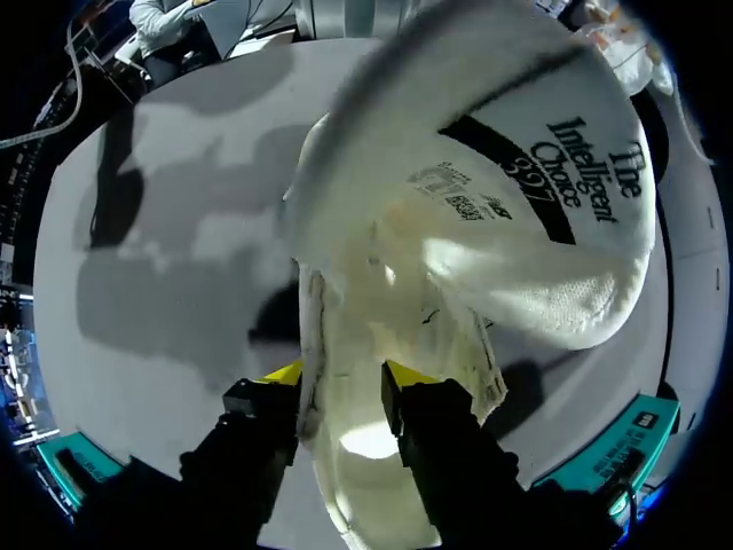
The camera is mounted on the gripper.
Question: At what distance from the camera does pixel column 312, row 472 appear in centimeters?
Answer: It's roughly 15.9 cm from the lens.

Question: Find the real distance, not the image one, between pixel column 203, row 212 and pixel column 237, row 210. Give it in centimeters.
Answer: About 3.8 cm.

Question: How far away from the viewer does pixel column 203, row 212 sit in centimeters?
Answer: The depth is 18.3 cm.

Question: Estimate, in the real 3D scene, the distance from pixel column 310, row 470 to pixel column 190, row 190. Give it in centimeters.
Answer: My estimate is 28.3 cm.

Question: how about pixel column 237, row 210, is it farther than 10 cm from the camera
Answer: Yes.

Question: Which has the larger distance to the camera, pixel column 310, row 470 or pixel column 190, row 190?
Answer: It would be pixel column 190, row 190.

